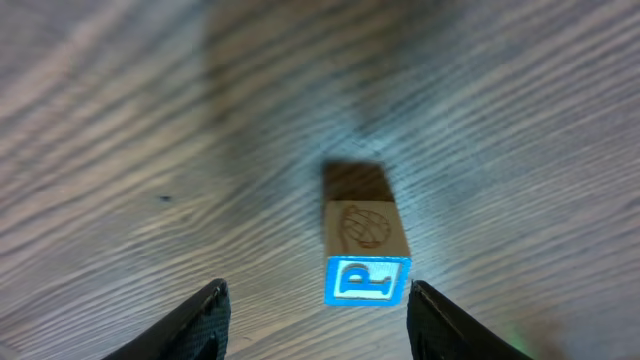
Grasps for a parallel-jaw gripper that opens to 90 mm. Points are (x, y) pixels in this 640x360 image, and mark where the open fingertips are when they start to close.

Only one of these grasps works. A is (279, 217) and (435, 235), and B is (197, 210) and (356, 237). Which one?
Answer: A

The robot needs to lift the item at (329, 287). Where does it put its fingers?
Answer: [[296, 235], [419, 237]]

